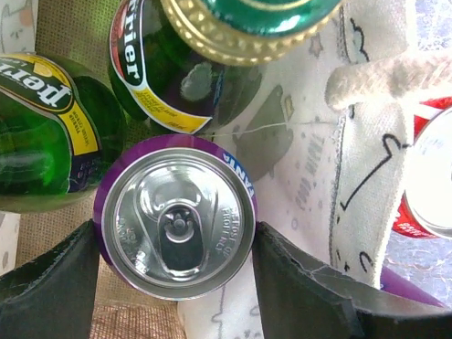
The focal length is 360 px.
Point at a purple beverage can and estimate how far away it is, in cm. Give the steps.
Pixel: (176, 202)
Opposite edges: (118, 274), (234, 158)
Size in pixels = sqrt((234 - 118)^2 + (274 - 158)^2) = 164 px
True size ≈ 5.7 cm
Depth = focal length * true size / size in pixels = 360 * 5.7 / 164 = 12.5 cm
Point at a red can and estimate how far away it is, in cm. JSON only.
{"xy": [436, 208], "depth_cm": 13.5}
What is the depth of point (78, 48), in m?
0.22
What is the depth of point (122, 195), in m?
0.12
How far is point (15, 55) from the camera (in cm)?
12.0
